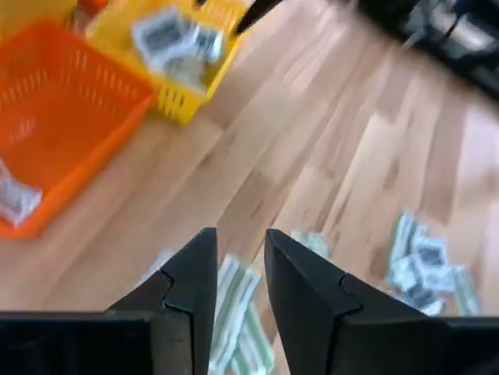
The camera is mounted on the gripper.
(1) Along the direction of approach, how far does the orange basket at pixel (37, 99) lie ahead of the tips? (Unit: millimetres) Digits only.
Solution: 201
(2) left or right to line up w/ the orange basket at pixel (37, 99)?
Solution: left
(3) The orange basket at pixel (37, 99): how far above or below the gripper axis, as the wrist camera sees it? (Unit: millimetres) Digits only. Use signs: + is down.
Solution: -30
